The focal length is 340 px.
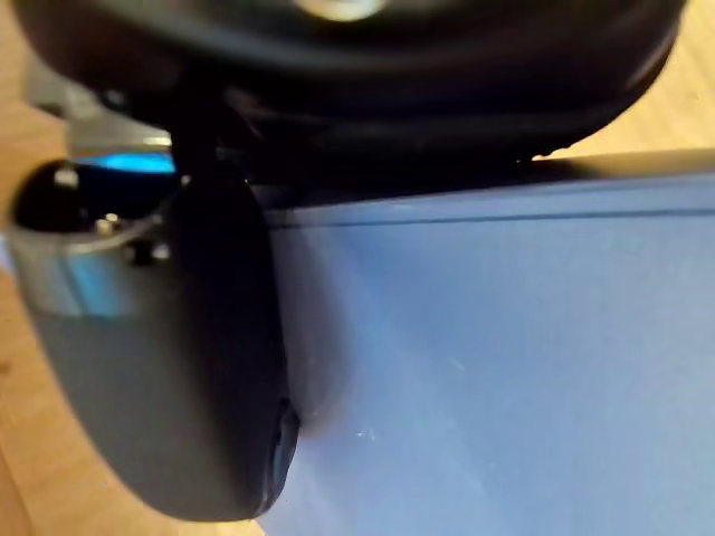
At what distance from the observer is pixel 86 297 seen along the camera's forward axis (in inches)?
1.86

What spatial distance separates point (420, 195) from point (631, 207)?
0.027m

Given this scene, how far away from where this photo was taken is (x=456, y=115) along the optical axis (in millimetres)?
55

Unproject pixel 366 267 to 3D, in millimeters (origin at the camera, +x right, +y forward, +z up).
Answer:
(0, 61, 1)

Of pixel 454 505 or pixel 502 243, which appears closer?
pixel 502 243

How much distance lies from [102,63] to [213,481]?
75 millimetres

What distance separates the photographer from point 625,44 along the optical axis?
1.79 inches

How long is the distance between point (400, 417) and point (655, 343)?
4.6cm

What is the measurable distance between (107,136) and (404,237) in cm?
4.7

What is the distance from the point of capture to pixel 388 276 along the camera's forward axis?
59 mm

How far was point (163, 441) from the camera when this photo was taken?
2.50 inches

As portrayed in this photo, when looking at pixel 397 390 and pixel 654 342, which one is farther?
pixel 397 390

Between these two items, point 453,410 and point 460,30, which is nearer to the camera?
point 460,30

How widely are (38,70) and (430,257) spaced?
2.47 inches

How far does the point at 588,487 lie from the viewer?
2.27 inches

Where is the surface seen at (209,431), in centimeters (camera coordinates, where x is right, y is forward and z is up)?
(-2.9, 6.3, -3.0)

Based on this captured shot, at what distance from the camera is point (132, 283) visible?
47 millimetres

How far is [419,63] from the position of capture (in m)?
0.046

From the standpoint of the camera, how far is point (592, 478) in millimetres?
56

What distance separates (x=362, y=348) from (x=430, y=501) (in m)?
0.039

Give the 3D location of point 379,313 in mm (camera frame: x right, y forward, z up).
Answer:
(3, 63, -8)
